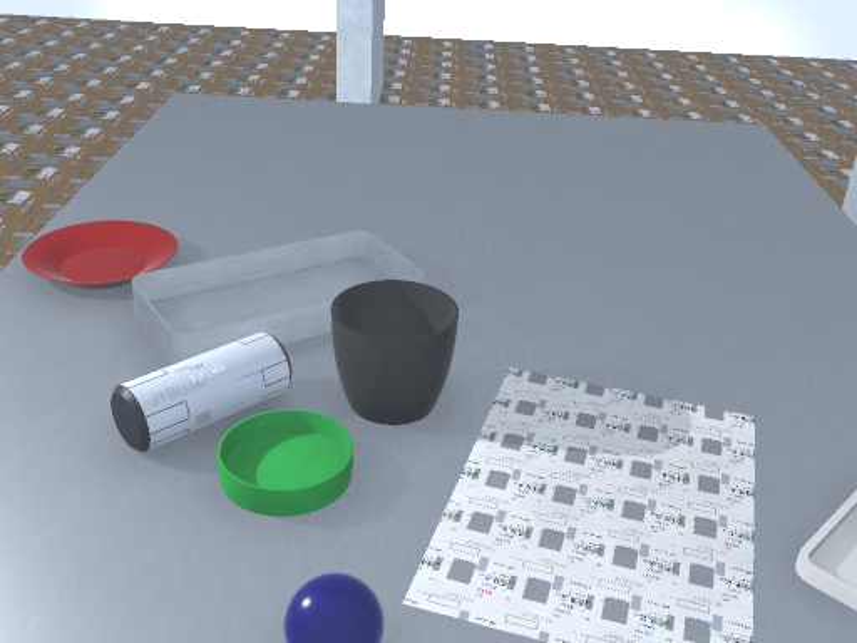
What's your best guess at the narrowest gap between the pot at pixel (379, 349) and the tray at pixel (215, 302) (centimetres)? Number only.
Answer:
7.8
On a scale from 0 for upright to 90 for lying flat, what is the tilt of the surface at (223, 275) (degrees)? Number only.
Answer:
1
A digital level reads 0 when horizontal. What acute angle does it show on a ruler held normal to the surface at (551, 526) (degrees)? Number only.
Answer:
90
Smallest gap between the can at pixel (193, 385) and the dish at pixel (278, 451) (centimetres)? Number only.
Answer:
2.3
